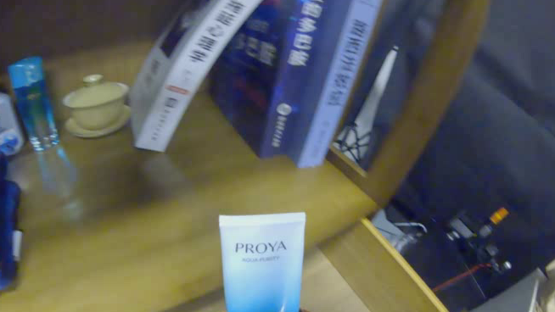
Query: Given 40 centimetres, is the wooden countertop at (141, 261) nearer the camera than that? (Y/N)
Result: Y
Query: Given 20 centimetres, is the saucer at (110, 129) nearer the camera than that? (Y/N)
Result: N
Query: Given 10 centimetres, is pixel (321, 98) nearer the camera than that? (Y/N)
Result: N
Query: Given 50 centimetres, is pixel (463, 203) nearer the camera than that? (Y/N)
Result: N
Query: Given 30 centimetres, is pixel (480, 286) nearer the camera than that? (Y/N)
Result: N
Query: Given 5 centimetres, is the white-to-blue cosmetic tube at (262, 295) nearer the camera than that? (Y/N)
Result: N
